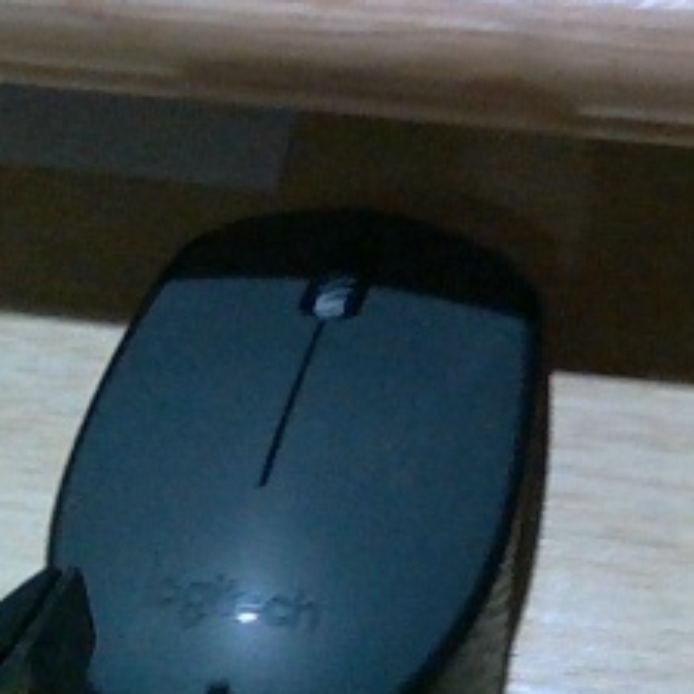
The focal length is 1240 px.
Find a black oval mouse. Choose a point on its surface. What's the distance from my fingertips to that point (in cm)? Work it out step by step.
Where the fingertips would meet: pixel (556, 608), depth: about 10.0 cm
Black oval mouse: pixel (295, 487), depth: about 15.5 cm
Ahead = object depth - fingertip depth = 15.5 - 10.0 = 5.5 cm
Right of the fingertips: about -2.8 cm
Down from the fingertips: about -0.3 cm
Straight-line distance = sqrt(ahead^2 + right^2 + down^2) = sqrt(5.5^2 + (-2.8)^2 + (-0.3)^2) = 6.2 cm
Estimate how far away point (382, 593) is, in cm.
14.7
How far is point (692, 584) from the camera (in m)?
0.17
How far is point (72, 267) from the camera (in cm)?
20.1
